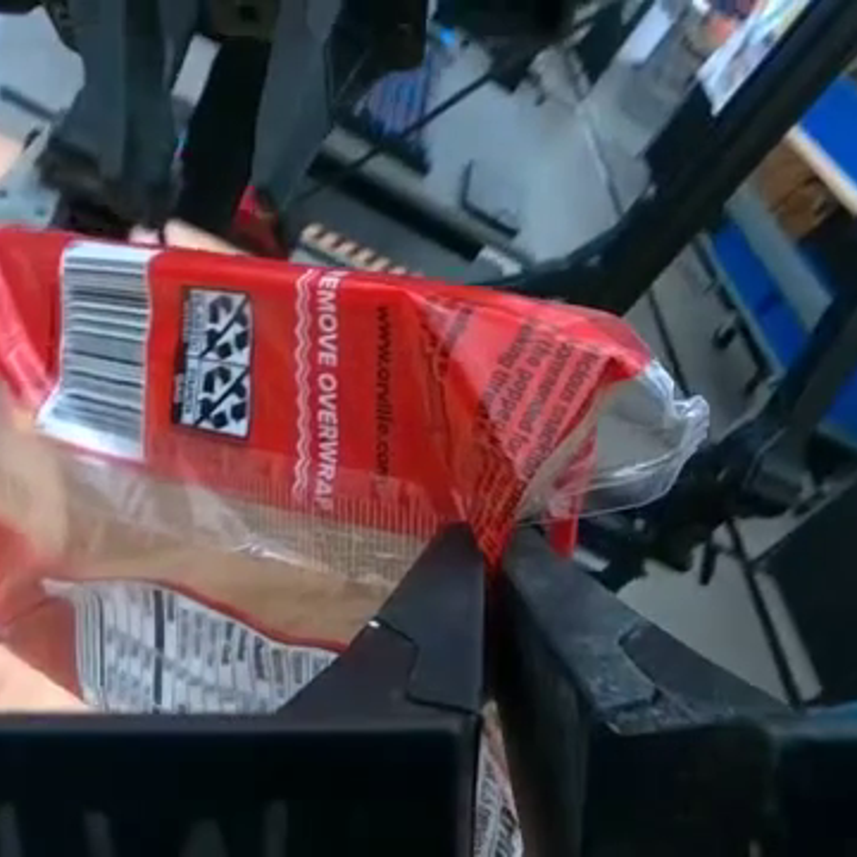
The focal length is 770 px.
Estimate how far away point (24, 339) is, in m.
0.14
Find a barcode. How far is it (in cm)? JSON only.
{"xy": [91, 417], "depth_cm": 13.2}
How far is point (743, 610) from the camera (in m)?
2.36
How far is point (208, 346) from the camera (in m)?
0.12
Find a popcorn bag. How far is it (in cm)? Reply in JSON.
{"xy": [251, 415], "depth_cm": 12.2}
